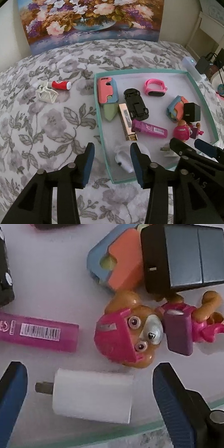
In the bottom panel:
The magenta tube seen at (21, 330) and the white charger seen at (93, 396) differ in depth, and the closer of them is the white charger.
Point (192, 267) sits 14.3 cm from the camera.
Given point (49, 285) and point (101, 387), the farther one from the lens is point (49, 285).
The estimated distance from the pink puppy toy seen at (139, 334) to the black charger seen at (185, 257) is 5.2 cm.
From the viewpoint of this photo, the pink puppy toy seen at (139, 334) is 14.5 cm away.
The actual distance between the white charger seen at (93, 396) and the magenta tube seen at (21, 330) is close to 6.9 cm.
